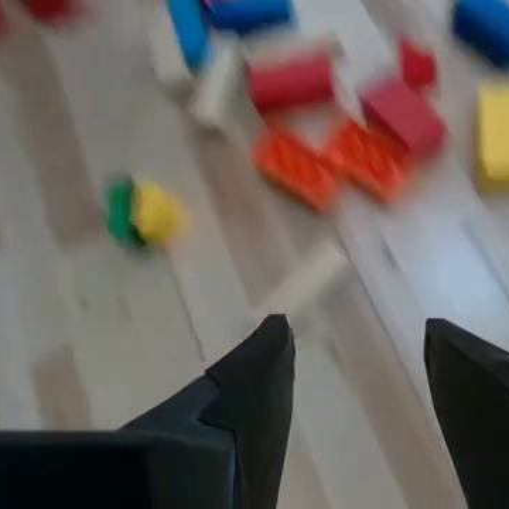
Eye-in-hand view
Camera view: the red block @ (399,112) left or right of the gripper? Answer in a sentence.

For alignment with the red block @ (399,112), the direction of travel is right.

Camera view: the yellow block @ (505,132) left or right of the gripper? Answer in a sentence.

For alignment with the yellow block @ (505,132), the direction of travel is right.

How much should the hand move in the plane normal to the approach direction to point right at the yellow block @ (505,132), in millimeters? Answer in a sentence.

To line the gripper up with the yellow block @ (505,132) in its own frame, it should move 107mm to the right and 28mm up.

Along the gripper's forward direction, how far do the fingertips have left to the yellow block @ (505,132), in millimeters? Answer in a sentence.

The gripper's remaining advance to be level with the yellow block @ (505,132) is 207mm.

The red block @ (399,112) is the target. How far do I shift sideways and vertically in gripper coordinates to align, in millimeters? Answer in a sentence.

To center the red block @ (399,112) on the tool axis, the gripper moves 42mm to the right and 39mm up.

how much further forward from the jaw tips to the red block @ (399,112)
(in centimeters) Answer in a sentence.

The approach-axis offset between the TCP and the red block @ (399,112) is 22.9cm.

